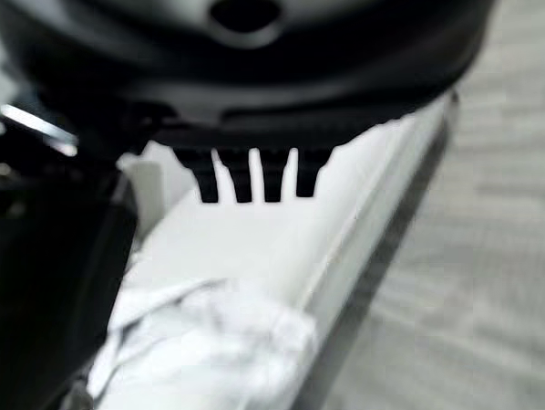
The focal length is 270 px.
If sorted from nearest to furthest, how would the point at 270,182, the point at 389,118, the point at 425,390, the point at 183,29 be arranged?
the point at 183,29 → the point at 389,118 → the point at 270,182 → the point at 425,390

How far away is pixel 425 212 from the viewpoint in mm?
796

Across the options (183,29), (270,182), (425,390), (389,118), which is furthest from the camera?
(425,390)

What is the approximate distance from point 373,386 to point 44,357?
69.7cm

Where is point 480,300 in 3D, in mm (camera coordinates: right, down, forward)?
(437, 201, 577)

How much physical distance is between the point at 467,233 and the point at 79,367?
0.819 meters

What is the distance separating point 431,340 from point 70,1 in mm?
726

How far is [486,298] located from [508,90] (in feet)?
2.352

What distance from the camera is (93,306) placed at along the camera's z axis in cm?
6.1

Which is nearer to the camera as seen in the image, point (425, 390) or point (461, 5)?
point (461, 5)

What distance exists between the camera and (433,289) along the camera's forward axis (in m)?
0.645

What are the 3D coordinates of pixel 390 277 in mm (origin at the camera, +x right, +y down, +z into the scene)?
(313, 191, 729)

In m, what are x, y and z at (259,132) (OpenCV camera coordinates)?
(-0.003, -0.018, 0.070)

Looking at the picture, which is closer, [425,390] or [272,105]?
[272,105]

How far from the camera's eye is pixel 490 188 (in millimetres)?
729

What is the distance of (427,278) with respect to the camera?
2.191ft

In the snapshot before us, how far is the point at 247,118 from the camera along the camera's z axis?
62mm

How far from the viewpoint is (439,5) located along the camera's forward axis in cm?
4.7

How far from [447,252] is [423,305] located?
0.149 m

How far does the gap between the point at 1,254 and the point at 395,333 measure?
730 millimetres

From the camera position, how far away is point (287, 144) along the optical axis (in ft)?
0.255

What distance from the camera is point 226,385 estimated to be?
0.996ft
